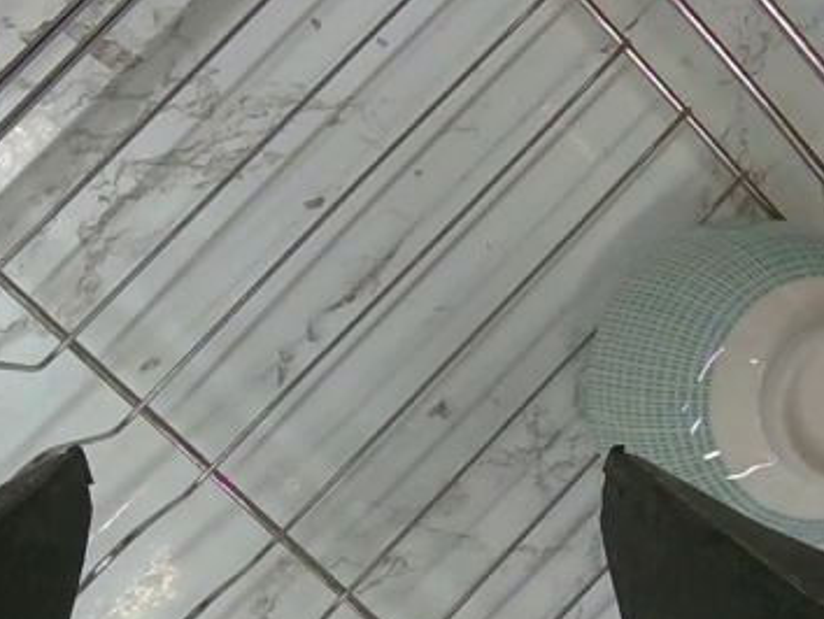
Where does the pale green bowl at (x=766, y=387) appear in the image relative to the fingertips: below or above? above
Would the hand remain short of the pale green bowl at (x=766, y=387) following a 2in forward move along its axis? yep
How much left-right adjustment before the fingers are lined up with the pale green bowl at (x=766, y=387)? right: 0.117m
